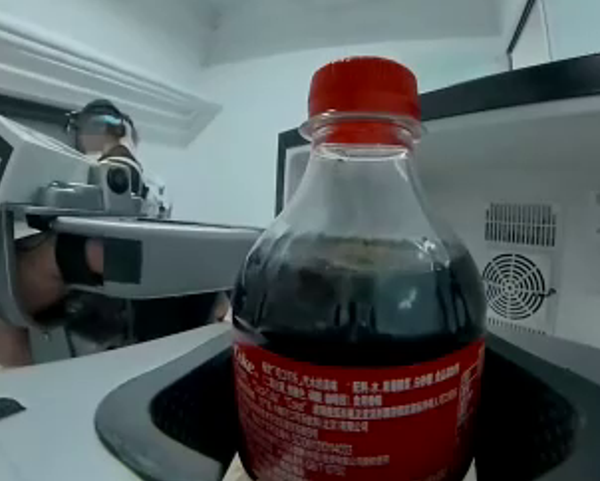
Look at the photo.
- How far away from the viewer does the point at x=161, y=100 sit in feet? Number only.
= 8.6
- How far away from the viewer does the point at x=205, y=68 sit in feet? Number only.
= 9.6
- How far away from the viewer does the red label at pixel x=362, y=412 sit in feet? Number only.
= 0.2
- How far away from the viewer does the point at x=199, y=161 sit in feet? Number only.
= 9.9
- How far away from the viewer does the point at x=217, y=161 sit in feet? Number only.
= 9.6
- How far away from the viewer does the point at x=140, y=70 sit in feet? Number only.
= 7.0
